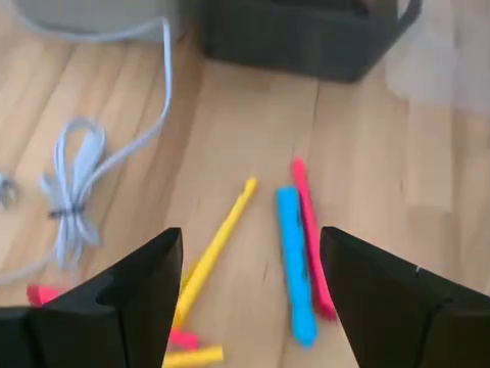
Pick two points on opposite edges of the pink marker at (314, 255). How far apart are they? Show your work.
True size ~ 13.3 cm
Opposite edges: (295, 160), (327, 318)
Size in the image = sqrt((327 - 295)**2 + (318 - 160)**2) = 161 px
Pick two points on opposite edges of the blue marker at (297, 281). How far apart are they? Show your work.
True size ~ 12.2 cm
Opposite edges: (285, 187), (307, 347)
Size in the image = sqrt((307 - 285)**2 + (347 - 187)**2) = 162 px
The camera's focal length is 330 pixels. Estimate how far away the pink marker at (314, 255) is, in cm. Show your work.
Depth = focal length * true size / size in the image = 330 * 13.3 / 161 = 27.3 cm
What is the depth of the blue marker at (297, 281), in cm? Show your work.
Depth = focal length * true size / size in the image = 330 * 12.2 / 162 = 24.9 cm
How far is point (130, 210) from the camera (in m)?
0.284
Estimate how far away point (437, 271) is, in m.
0.271
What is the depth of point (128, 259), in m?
0.081
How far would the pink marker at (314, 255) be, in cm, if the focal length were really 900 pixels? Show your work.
Depth = focal length * true size / size in the image = 900 * 13.3 / 161 = 74.3 cm
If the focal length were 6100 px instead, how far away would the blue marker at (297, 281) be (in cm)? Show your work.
Depth = focal length * true size / size in the image = 6100 * 12.2 / 162 = 459.4 cm
